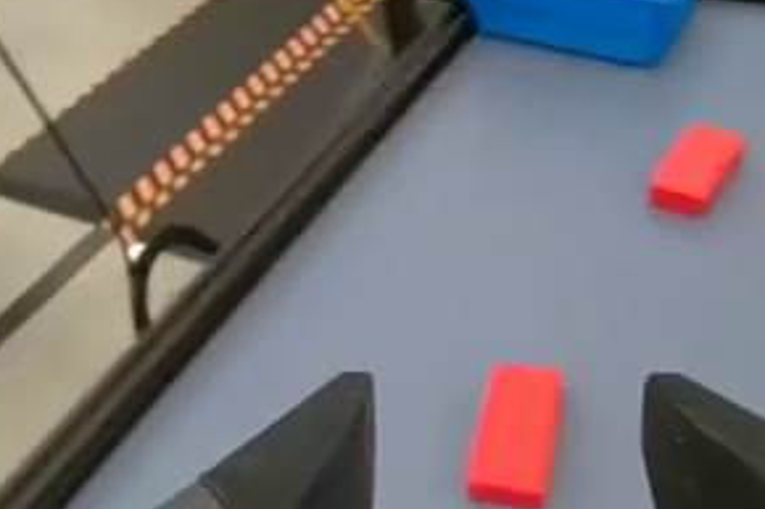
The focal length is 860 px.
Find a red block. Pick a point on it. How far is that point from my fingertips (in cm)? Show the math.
Where the fingertips would meet: at (513, 424), depth ≈ 11.0 cm
Red block: at (513, 460), depth ≈ 33.8 cm
Forward = object depth - fingertip depth = 33.8 - 11.0 = 22.8 cm
Right of the fingertips ≈ 2.1 cm
Down from the fingertips ≈ 5.4 cm
Straight-line distance = sqrt(forward^2 + right^2 + down^2) = sqrt(22.8^2 + 2.1^2 + 5.4^2) = 23.5 cm
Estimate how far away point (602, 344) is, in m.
0.392
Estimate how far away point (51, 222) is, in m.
1.925
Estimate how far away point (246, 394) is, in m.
0.397
